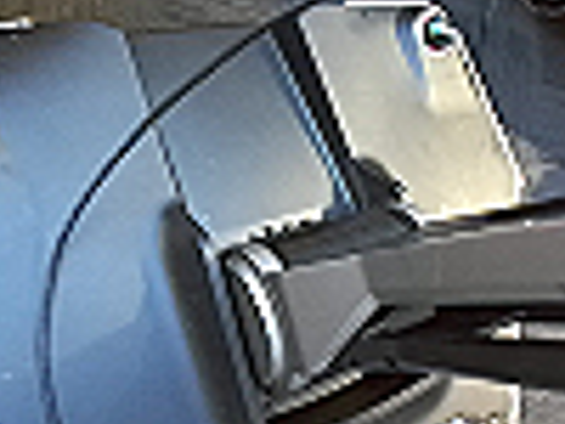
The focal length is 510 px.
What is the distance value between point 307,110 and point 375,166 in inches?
3.76

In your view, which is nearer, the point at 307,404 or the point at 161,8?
the point at 307,404

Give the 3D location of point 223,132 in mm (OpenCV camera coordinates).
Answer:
(-58, -78, 506)

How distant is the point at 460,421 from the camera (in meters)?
0.480

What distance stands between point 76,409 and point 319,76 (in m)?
0.392

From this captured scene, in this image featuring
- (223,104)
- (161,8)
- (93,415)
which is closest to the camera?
(93,415)

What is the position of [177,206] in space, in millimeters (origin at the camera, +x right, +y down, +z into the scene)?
(-89, -5, 431)

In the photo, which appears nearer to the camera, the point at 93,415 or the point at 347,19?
the point at 93,415

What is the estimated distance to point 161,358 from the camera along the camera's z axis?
1.260 feet

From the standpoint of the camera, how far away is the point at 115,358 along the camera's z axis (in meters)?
0.371

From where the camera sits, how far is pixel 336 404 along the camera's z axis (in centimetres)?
44.7

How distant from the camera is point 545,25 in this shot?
3.844ft

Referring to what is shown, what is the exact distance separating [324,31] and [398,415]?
1.323 ft

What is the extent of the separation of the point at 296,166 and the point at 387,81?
0.152 meters

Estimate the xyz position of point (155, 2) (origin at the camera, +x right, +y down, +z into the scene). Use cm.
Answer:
(-19.9, -32.6, 81.1)

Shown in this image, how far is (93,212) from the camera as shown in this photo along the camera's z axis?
40.2cm

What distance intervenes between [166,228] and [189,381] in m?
0.125

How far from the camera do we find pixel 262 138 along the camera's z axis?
1.715ft

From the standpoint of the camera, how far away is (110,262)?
0.390 meters

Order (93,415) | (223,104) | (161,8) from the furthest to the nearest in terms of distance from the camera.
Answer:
1. (161,8)
2. (223,104)
3. (93,415)

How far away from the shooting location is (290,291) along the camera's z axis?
352 millimetres

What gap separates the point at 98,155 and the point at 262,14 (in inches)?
21.87

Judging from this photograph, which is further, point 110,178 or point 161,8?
point 161,8
